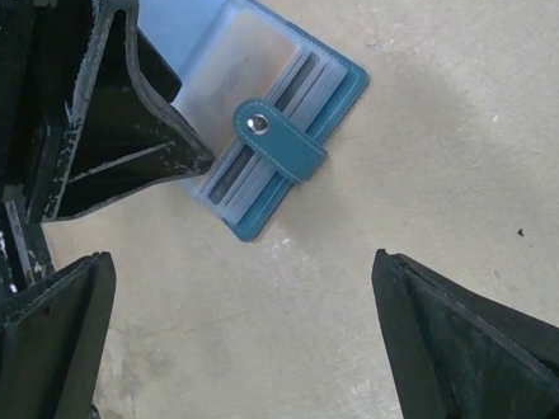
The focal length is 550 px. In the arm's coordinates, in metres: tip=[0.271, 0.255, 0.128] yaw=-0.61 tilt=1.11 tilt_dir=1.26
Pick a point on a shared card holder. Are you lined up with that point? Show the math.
Shared card holder: at (273, 88)
Spot straight below the gripper: (379, 290)
Offset right in the picture ≈ -0.035 m
Offset up in the picture ≈ 0.094 m
Picture right, in the arm's axes = (cos(yaw), sin(yaw)) = (cos(-0.61), sin(-0.61)) = (0.820, -0.573)
Picture up, in the arm's axes = (-sin(yaw), cos(yaw)) = (0.573, 0.820)
Move = offset right · picture right + offset up · picture up = -0.035 · (0.820, -0.573) + 0.094 · (0.573, 0.820) = (0.025, 0.097) m
Goal = tip + move = (0.271, 0.255) + (0.025, 0.097) = (0.296, 0.352) m
Distance to move = √(0.025² + 0.097²) = 0.100 m
Lined up (within 0.02 m)? 0.100 ≥ 0.02, so no
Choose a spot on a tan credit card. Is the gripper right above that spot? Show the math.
Tan credit card: at (247, 60)
Spot straight below the gripper: (379, 290)
Offset right in the picture ≈ -0.052 m
Offset up in the picture ≈ 0.114 m
Picture right, in the arm's axes = (cos(yaw), sin(yaw)) = (cos(-0.61), sin(-0.61)) = (0.820, -0.573)
Picture up, in the arm's axes = (-sin(yaw), cos(yaw)) = (0.573, 0.820)
Move = offset right · picture right + offset up · picture up = -0.052 · (0.820, -0.573) + 0.114 · (0.573, 0.820) = (0.023, 0.123) m
Goal = tip + move = (0.271, 0.255) + (0.023, 0.123) = (0.294, 0.378) m
Distance to move = √(0.023² + 0.123²) = 0.125 m
Lined up (within 0.02 m)? 0.125 ≥ 0.02, so no
